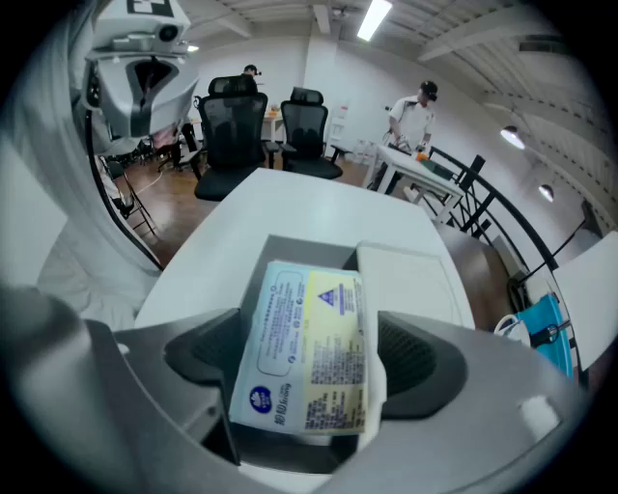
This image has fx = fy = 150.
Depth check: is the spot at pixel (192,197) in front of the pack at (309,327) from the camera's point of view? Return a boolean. false
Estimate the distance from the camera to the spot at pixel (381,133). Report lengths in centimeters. about 275.7 cm
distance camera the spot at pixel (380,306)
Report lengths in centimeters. about 12.8 cm
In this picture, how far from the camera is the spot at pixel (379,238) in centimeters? about 29.4 cm
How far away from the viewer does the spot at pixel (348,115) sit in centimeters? about 258.4 cm
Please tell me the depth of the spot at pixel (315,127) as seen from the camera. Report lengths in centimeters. about 124.3 cm
